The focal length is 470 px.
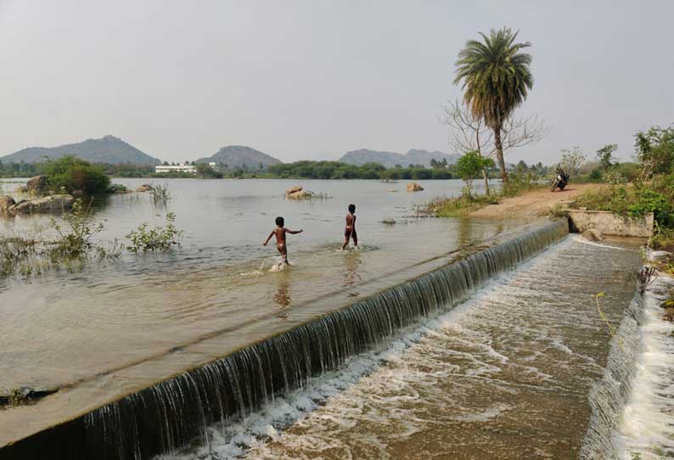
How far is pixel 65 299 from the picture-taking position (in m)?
8.81

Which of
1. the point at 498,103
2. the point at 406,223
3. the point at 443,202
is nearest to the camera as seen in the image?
the point at 406,223

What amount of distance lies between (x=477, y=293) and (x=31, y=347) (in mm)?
8703

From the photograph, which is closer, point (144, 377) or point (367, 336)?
point (144, 377)

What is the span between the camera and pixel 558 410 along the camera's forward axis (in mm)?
5398

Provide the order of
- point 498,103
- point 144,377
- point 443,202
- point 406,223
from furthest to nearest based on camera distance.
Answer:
point 498,103 → point 443,202 → point 406,223 → point 144,377

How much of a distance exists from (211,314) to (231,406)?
2327mm

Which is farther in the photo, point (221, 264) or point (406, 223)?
point (406, 223)

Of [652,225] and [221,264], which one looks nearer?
[221,264]

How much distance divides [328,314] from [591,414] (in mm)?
3434

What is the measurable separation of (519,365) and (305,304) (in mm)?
3303

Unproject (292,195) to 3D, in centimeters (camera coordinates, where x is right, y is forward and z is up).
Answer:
(-442, 4631, 341)

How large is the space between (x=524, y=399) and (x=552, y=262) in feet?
32.2

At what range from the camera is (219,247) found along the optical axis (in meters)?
15.6

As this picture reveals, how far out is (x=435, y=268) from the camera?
9.93 meters

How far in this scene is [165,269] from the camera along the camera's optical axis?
38.2 feet

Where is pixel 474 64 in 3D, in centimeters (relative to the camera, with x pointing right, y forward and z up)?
(1020, 3453, 1228)

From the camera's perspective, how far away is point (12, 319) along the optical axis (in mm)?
7547

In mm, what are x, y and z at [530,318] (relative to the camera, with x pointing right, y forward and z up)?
(3710, 8930, -1697)

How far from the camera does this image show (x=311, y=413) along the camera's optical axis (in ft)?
17.9

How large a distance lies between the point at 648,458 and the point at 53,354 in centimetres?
677

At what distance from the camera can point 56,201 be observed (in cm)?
3172

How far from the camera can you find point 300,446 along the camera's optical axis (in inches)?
187
